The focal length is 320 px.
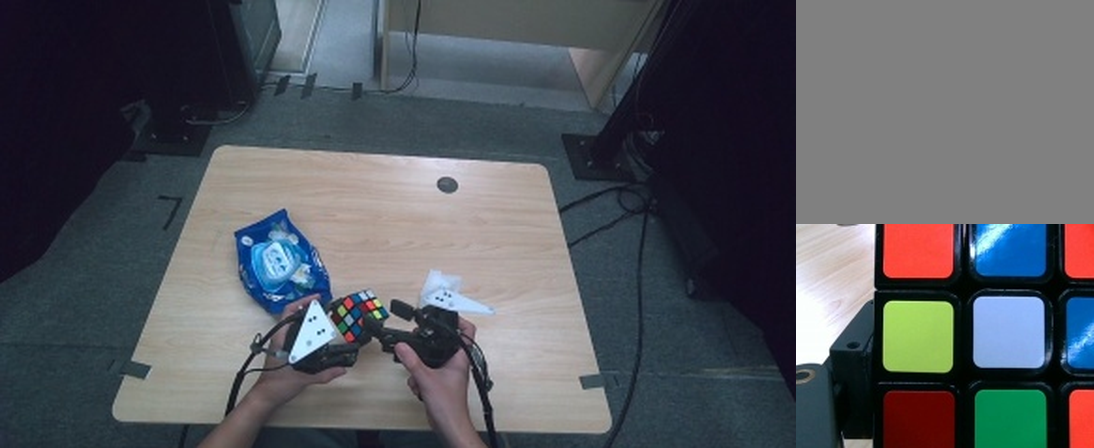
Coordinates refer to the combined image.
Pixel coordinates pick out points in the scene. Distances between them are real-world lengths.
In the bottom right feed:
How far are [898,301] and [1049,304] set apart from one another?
0.108ft

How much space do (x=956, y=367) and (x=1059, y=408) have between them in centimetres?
2.4

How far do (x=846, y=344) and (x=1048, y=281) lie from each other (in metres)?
0.047

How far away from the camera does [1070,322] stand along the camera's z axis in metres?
0.066

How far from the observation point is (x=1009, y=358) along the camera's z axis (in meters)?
0.068

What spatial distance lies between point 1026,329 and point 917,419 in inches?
1.21

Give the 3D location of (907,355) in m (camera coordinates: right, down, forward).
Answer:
(-0.008, 0.004, 0.071)

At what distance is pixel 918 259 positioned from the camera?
0.069m

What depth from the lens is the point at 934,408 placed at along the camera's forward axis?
0.230 feet

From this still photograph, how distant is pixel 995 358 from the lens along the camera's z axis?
0.069 metres

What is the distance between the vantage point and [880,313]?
0.071 metres

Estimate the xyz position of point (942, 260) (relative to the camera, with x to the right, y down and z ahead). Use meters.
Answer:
(-0.001, -0.016, 0.068)

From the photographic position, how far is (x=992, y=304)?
0.221ft

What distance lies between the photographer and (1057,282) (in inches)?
2.59

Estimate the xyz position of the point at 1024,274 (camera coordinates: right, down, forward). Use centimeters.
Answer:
(1.7, -1.3, 6.6)

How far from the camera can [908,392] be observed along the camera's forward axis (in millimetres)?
71

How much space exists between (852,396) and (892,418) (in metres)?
0.011
